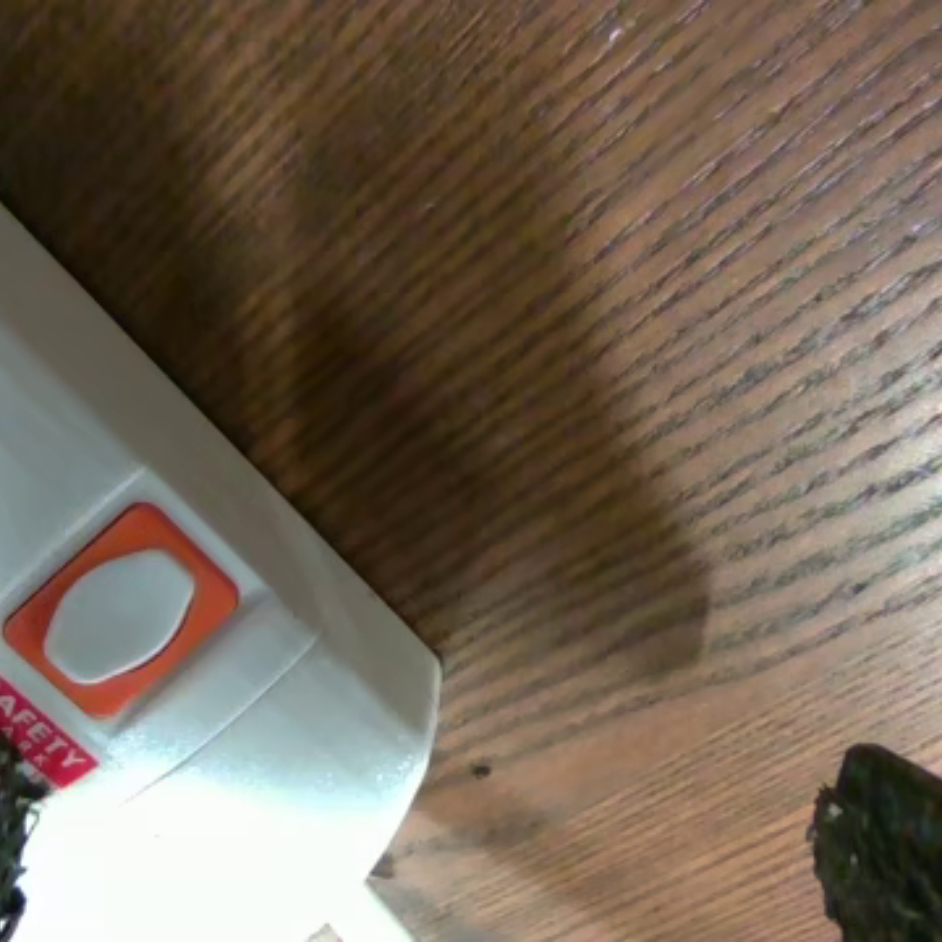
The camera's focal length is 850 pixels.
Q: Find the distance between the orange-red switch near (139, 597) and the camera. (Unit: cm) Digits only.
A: 9.0
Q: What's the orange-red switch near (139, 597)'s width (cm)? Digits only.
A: 1.6
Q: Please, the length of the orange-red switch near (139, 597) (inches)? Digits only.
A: 0.9
